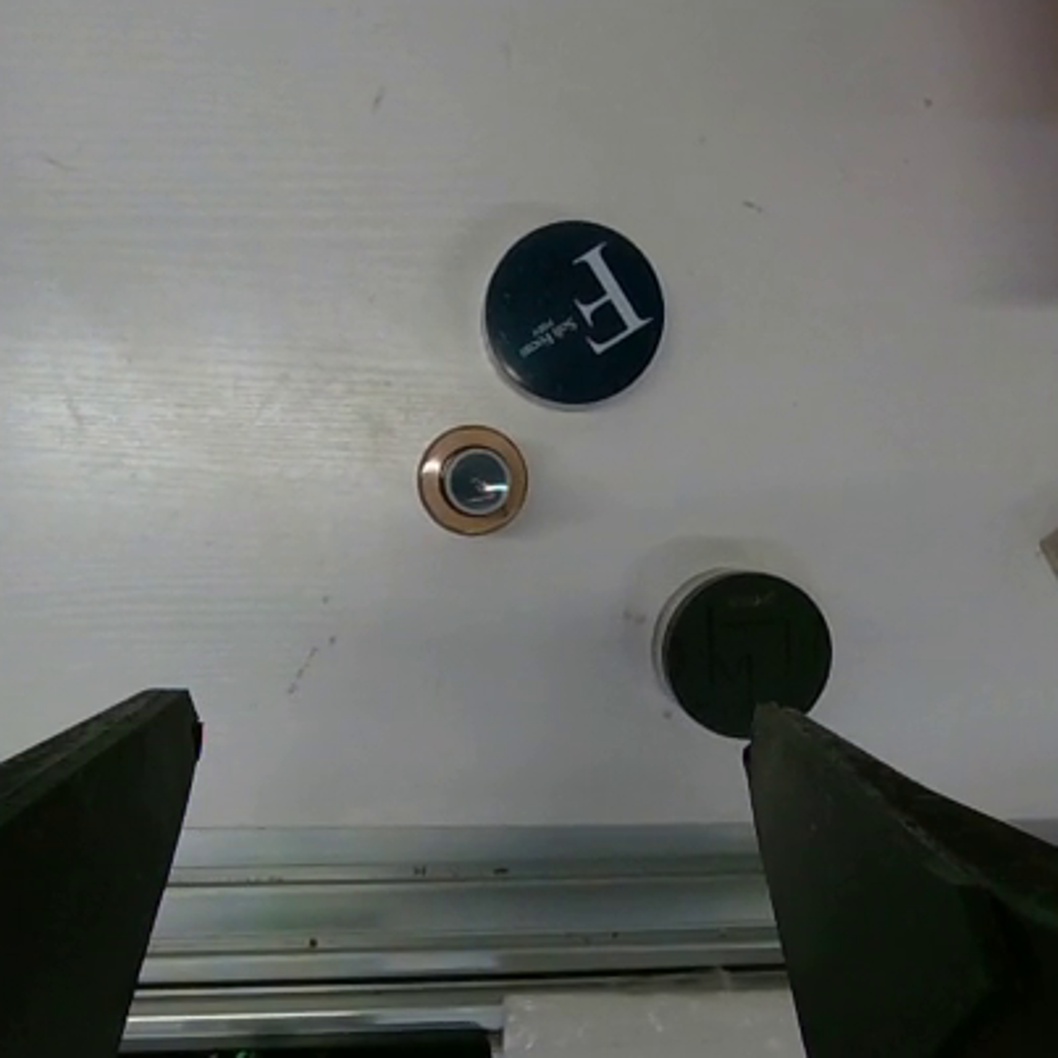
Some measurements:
(1) In the real world, how wide is the blue compact? [centimeters] Round it. Tell me briefly.
Solution: Roughly 6 cm.
(2) How far are the blue compact at (573, 311) and the metal rail at (455, 886) from each other? [centimeters] Round it. Tell me briefly.
Solution: About 23 cm, straight-line.
